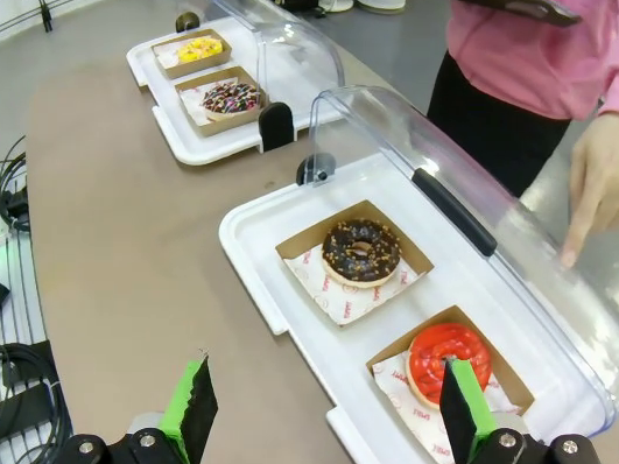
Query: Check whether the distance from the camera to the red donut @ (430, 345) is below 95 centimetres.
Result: yes
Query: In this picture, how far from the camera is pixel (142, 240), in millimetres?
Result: 536 millimetres
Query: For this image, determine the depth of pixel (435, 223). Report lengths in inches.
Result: 21.8 inches
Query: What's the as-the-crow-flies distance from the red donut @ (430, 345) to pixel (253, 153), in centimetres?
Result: 39.0 centimetres
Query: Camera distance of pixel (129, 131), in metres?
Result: 0.677 metres
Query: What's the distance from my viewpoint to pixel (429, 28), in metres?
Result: 3.009 metres
